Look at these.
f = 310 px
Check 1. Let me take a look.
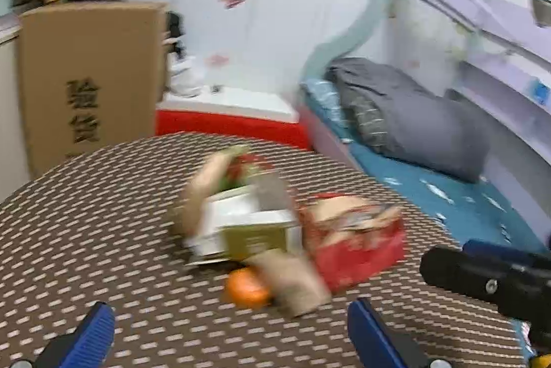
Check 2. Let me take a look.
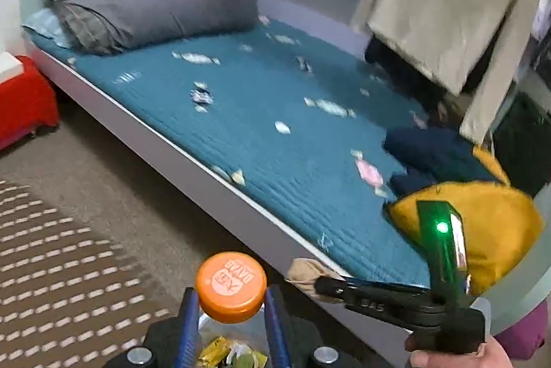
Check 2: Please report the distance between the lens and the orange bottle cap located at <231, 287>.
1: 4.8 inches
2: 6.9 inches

1

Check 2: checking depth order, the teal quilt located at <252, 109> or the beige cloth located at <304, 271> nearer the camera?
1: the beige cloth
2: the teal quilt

1

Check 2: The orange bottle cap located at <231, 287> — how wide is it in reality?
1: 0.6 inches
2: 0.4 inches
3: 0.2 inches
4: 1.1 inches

4

